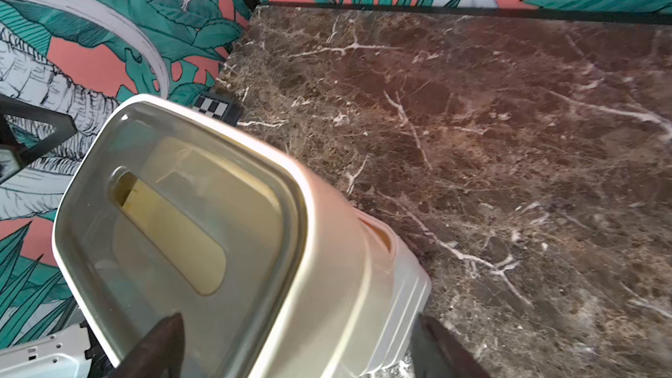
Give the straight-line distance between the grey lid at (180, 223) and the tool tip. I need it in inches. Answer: 4 in
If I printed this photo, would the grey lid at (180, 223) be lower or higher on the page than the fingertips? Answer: higher
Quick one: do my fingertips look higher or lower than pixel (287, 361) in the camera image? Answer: higher
